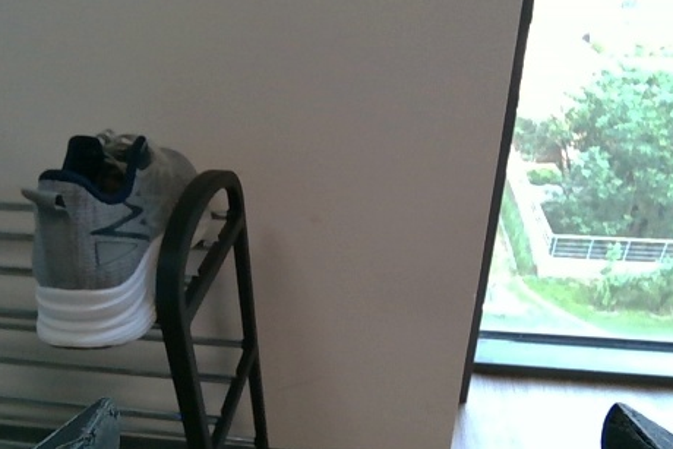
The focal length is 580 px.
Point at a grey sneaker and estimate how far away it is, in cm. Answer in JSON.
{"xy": [103, 208], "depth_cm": 38.1}
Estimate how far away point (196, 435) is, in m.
0.416
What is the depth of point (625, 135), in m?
0.952
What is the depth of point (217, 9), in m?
0.495
